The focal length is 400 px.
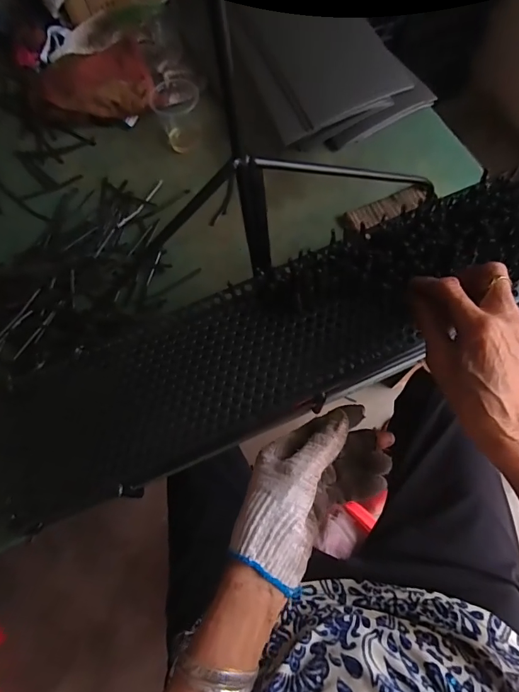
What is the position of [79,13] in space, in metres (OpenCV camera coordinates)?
(-0.285, -0.525, 0.634)

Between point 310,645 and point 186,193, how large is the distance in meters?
0.549

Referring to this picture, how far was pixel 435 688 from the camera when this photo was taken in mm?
313

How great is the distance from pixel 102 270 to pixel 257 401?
11.50 inches

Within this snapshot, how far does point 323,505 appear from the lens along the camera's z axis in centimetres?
33.8

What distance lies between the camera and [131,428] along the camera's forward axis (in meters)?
0.376

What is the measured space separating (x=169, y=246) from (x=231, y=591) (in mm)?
415

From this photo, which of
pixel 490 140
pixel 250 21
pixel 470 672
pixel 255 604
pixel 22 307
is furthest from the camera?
pixel 490 140

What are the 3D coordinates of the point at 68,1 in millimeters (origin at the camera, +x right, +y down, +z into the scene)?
(-294, -530, 617)

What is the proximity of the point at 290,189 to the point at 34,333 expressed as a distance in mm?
372

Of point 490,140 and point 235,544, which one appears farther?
point 490,140

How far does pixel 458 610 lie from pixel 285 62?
72.2 cm

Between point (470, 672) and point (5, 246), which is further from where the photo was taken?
point (5, 246)

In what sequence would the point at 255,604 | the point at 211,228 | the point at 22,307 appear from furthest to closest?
the point at 211,228, the point at 22,307, the point at 255,604

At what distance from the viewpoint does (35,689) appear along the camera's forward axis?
868mm

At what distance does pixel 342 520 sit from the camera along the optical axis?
0.544m

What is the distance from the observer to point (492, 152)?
1.374 m

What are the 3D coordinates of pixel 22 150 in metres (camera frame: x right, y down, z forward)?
(-0.352, -0.291, 0.597)

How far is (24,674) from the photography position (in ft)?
2.881

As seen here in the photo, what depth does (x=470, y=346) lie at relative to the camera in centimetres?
28.9

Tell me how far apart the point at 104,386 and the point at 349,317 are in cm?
25.3

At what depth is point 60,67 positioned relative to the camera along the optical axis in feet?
1.968

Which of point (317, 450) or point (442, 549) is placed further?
point (442, 549)
